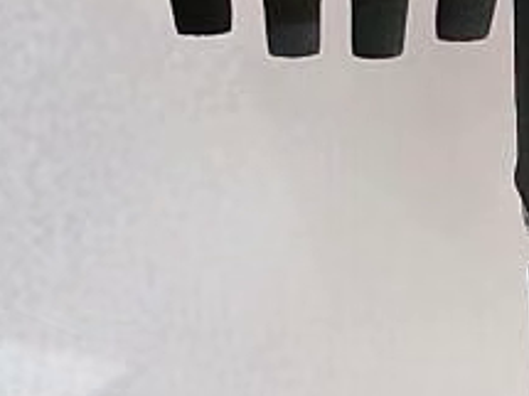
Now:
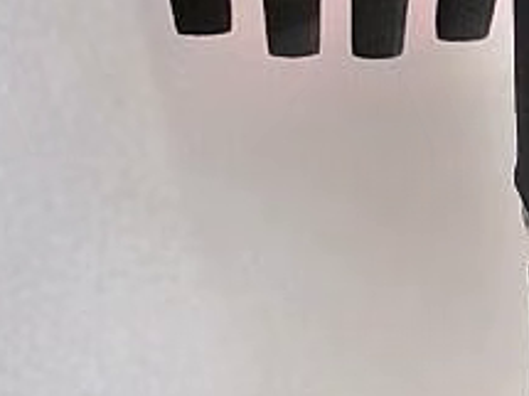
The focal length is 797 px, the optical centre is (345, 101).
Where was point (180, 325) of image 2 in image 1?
[245, 147]
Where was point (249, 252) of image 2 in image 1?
[304, 77]
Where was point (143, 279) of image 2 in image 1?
[204, 106]
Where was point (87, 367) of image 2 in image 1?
[162, 187]
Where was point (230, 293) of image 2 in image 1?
[289, 117]
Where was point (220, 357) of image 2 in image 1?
[286, 175]
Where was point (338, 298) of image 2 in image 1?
[397, 118]
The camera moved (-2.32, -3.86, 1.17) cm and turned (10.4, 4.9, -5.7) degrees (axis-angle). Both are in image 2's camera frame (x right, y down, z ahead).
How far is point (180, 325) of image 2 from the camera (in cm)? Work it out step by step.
Match in image 1: (245, 147)
Lens distortion: small
Without the rotation = (245, 147) rotated by (-10.4, -4.9, 5.7) degrees = (159, 283)
Shift in y = 283 - 325 = -42 px
Pixels from centre = 283 - 101 = 182 px
Depth = (focal length * move down - pixels from centre * move ahead) / shift = (797 * (-3.86) - 182 * 1.17) / (-42) = (-3076.42 - 212.94) / (-42) = -3289.36 / (-42) = 78.3 cm
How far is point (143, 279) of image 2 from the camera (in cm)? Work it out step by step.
Match in image 1: (204, 106)
Lens distortion: small
Without the rotation = (204, 106) rotated by (-10.4, -4.9, 5.7) degrees = (122, 236)
Shift in y = 236 - 279 = -43 px
Pixels from centre = 236 - 101 = 135 px
Depth = (focal length * move down - pixels from centre * move ahead) / shift = (797 * (-3.86) - 135 * 1.17) / (-43) = (-3076.42 - 157.95) / (-43) = -3234.37 / (-43) = 75.2 cm
